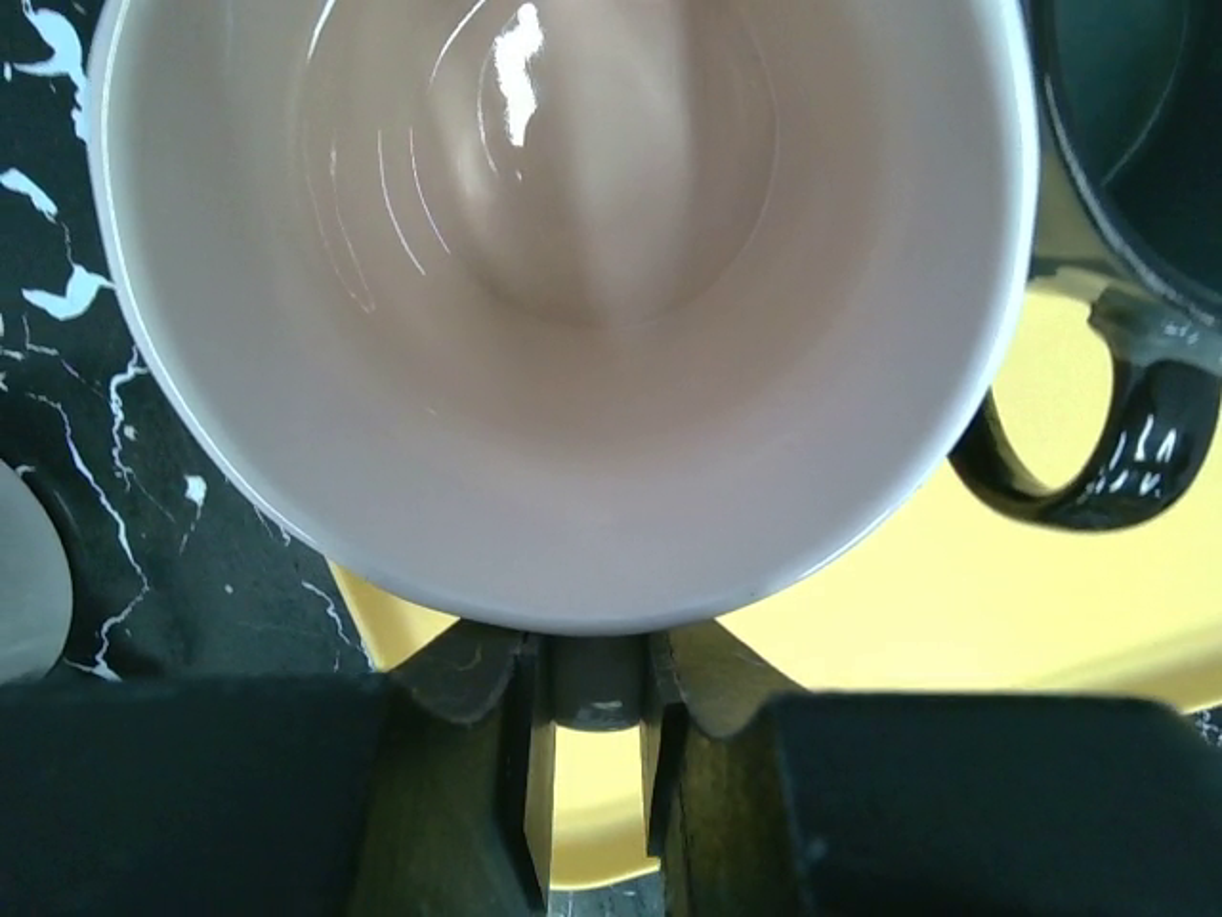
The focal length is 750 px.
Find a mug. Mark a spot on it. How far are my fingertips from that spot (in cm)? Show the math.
Where the fingertips would meet: pixel (604, 562), depth ≈ 14.9 cm
Mug: pixel (579, 314), depth ≈ 13.0 cm
Ahead = object depth − fingertip depth = 13.0 − 14.9 = -1.9 cm
Right of the fingertips ≈ -0.4 cm
Down from the fingertips ≈ -4.6 cm
Straight-line distance = √(ahead² + right² + down²) = √((-1.9)² + (-0.4)² + (-4.6)²) = 5.0 cm
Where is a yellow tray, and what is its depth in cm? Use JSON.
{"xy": [957, 600], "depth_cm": 19.5}
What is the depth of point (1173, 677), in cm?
20.6
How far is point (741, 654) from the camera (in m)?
0.09
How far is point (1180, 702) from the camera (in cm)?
20.4
